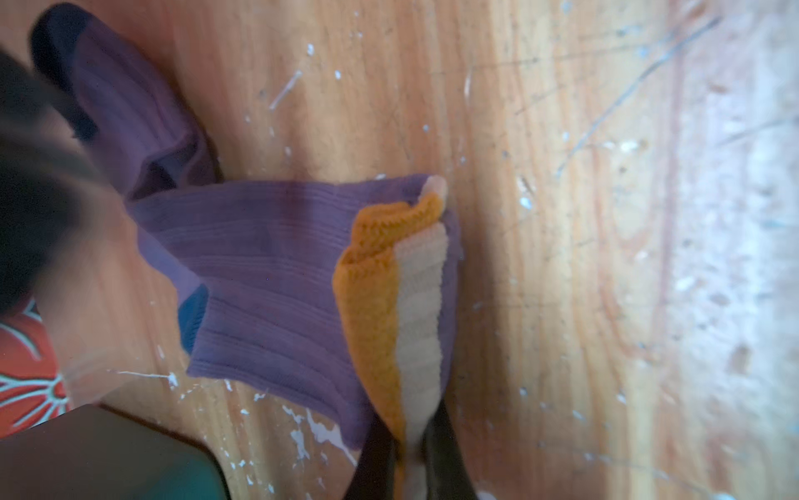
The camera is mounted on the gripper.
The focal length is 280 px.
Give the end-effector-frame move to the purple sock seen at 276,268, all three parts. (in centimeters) left by 5 cm, up by 3 cm and forward by 3 cm
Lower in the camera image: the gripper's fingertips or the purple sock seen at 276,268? the gripper's fingertips
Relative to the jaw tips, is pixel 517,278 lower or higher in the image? higher
